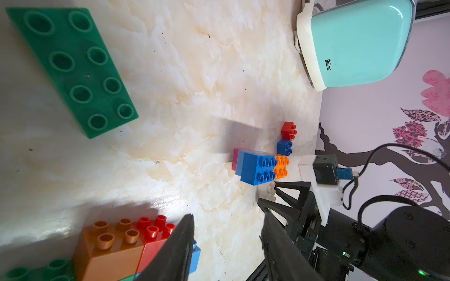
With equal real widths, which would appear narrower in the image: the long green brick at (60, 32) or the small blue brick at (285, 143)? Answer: The small blue brick.
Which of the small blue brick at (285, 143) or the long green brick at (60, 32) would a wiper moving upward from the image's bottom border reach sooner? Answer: The small blue brick.
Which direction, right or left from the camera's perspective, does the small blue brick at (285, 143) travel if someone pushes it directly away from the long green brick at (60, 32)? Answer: Right.
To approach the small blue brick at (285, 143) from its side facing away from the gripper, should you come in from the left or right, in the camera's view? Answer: Right.
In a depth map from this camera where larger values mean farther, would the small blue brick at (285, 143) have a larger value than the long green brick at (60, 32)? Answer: Yes.
